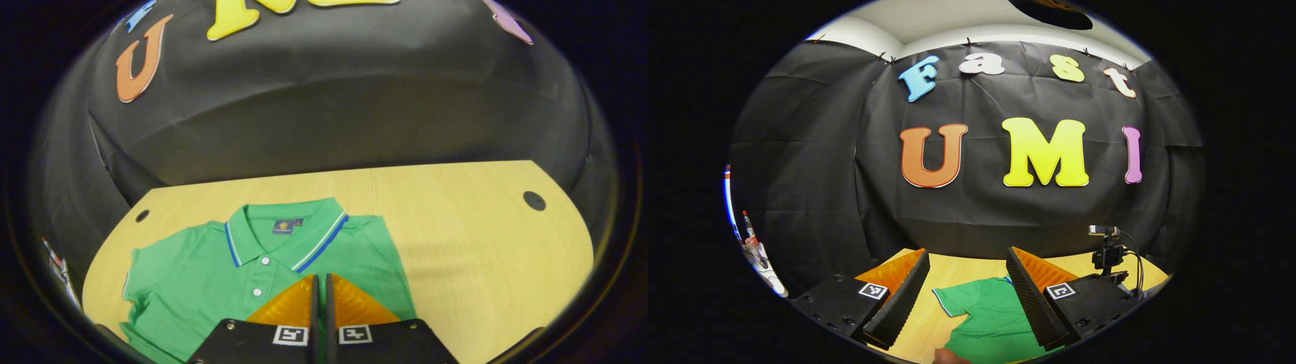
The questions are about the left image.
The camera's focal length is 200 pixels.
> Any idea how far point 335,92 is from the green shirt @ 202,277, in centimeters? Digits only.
35.1
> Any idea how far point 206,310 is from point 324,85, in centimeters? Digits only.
38.1
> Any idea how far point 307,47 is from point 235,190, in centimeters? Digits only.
32.3
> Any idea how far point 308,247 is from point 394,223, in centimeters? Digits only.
11.0
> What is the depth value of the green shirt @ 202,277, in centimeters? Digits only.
18.6
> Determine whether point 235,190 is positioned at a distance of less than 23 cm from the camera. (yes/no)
no
